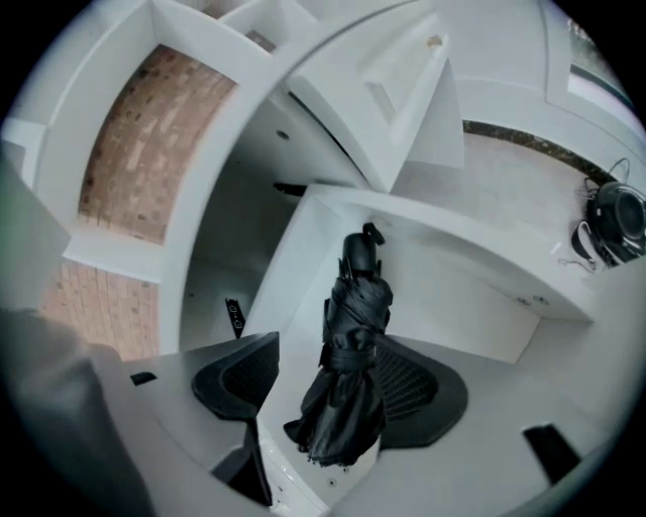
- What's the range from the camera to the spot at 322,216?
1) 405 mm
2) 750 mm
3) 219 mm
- 3)
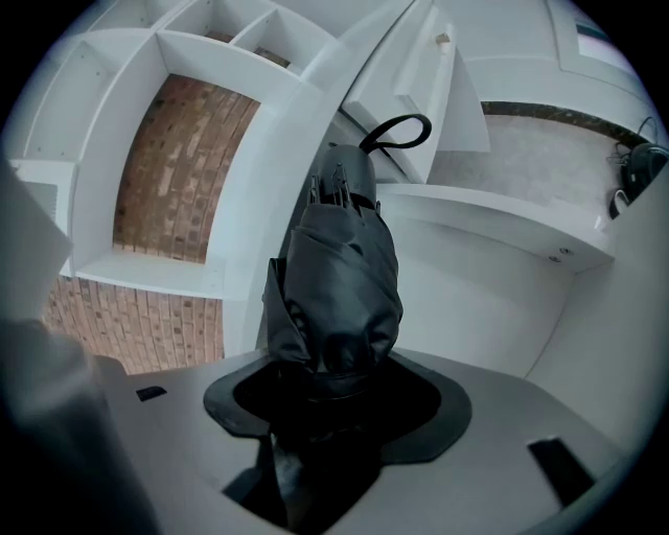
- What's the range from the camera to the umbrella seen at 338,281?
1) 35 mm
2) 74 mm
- 2)
